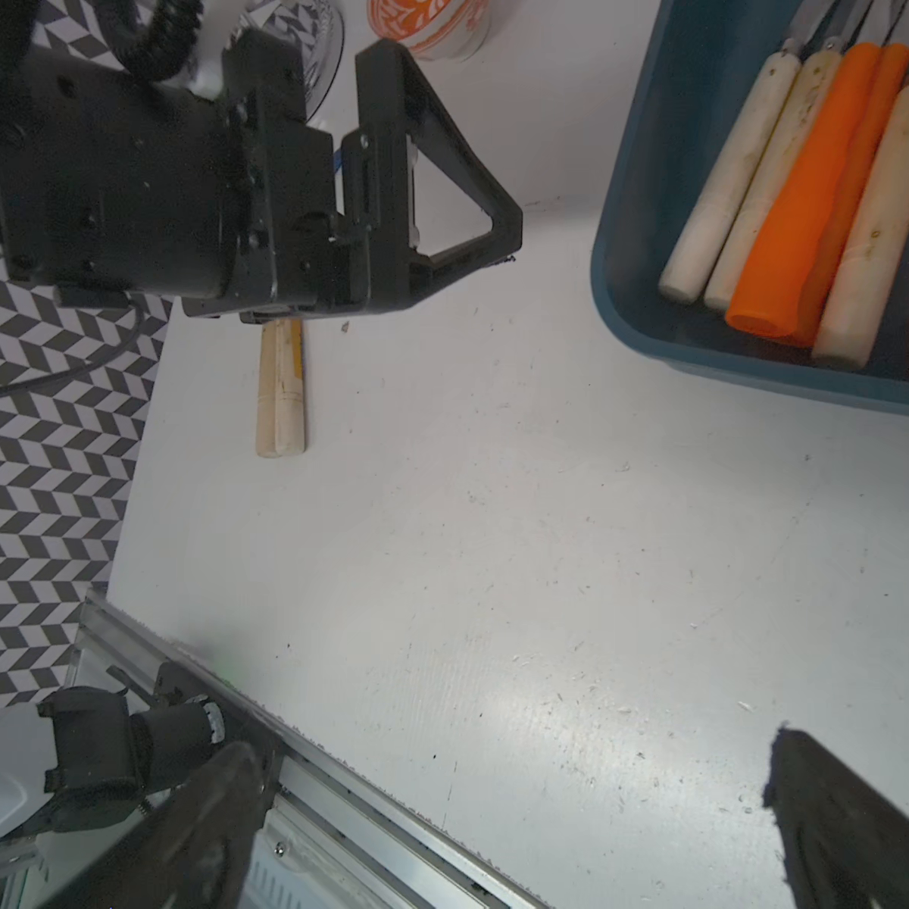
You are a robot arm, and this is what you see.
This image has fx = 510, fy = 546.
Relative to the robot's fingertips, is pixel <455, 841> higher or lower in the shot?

lower

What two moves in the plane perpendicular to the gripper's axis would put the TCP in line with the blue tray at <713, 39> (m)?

0.134m right, then 0.159m up

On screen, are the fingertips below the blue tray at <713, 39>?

yes

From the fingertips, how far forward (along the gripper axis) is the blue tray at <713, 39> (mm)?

292mm

